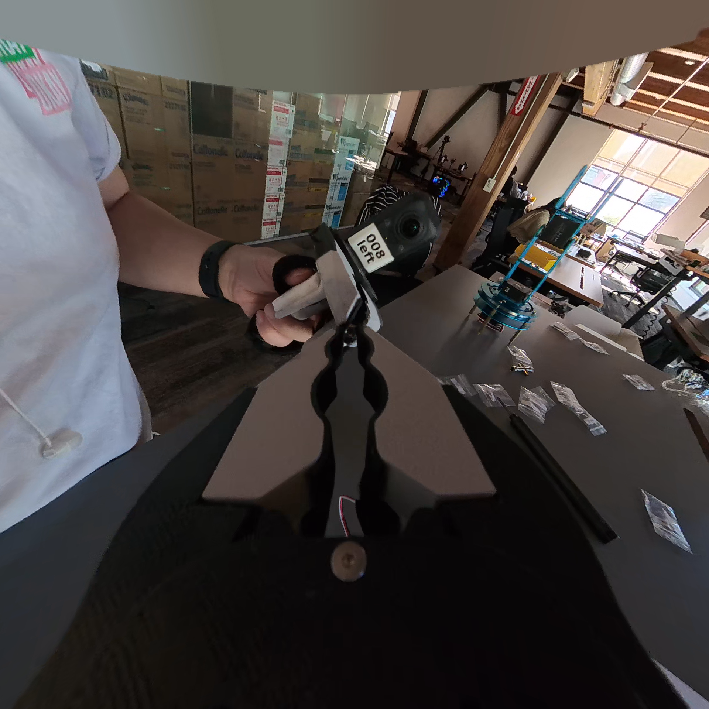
the point at 698,67 camera range ... 13.4 feet
the point at 464,248 depth estimate ... 12.1 feet
farther target (the blue round assembly located at 506,303, the point at 259,144) ... the point at 259,144
the point at 181,250 range from camera ... 1.0 feet
the point at 129,544 distance from viewpoint ... 0.2 feet
